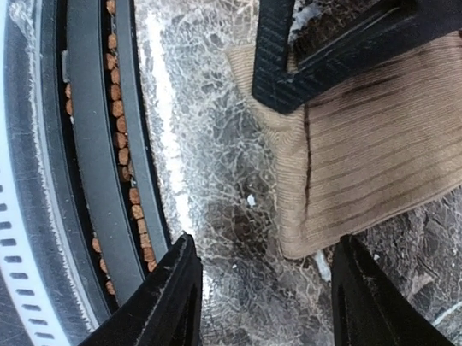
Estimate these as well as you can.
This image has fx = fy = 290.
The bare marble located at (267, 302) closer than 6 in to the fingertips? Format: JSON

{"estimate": true}

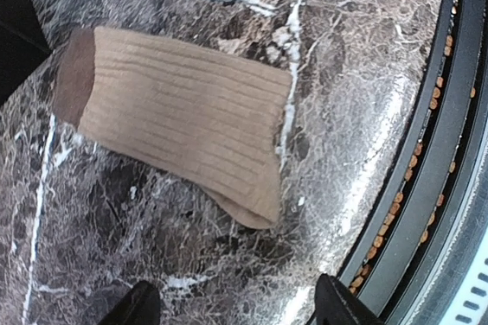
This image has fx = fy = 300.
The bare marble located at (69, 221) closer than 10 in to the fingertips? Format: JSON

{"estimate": true}

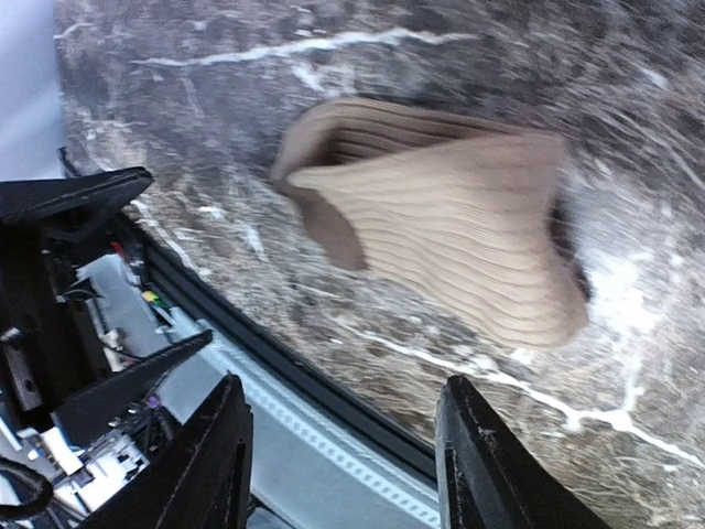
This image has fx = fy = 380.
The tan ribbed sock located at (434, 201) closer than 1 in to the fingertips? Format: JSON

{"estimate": false}

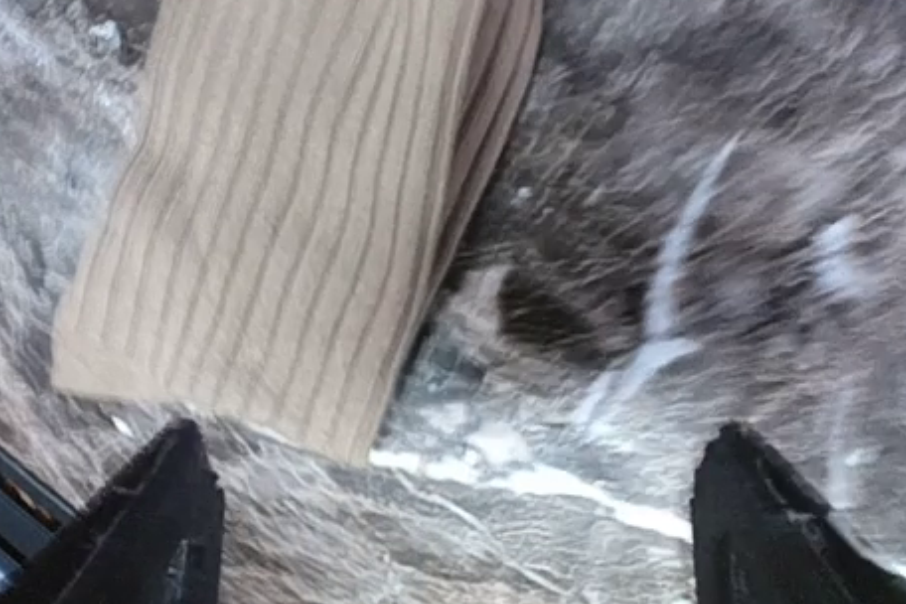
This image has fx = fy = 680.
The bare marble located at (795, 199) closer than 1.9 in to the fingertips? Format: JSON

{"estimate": false}

